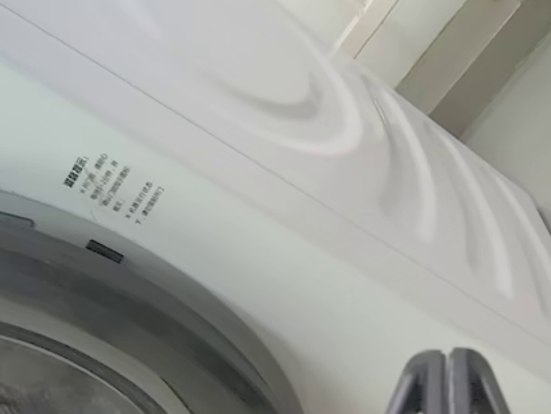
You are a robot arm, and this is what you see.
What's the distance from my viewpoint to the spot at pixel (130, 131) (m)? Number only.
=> 0.418
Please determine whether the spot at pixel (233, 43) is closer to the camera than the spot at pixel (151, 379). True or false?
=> false
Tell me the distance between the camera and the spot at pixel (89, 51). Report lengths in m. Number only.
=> 0.458
